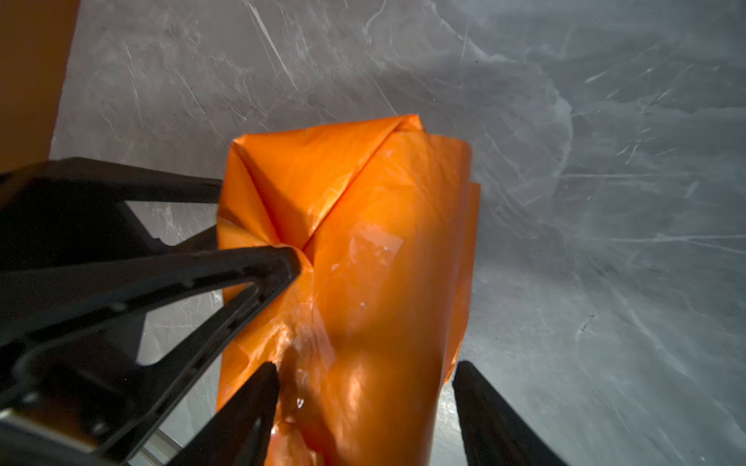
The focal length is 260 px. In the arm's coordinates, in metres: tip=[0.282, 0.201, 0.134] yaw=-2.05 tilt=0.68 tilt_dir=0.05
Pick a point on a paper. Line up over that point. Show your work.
Paper: at (384, 242)
Going straight down, the gripper lands at: (361, 374)
Offset right in the picture ≈ 0.012 m
Offset up in the picture ≈ 0.044 m
Picture right, in the arm's axes = (cos(yaw), sin(yaw)) = (cos(-2.05), sin(-2.05)) = (-0.461, -0.887)
Picture up, in the arm's axes = (-sin(yaw), cos(yaw)) = (0.887, -0.461)
Move = offset right · picture right + offset up · picture up = 0.012 · (-0.461, -0.887) + 0.044 · (0.887, -0.461) = (0.033, -0.031) m
Target = tip + move = (0.282, 0.201) + (0.033, -0.031) = (0.315, 0.170) m
Distance to move = √(0.033² + (-0.031)²) = 0.045 m
Lined up already (within 0.02 m)? 0.045 ≥ 0.02, so no
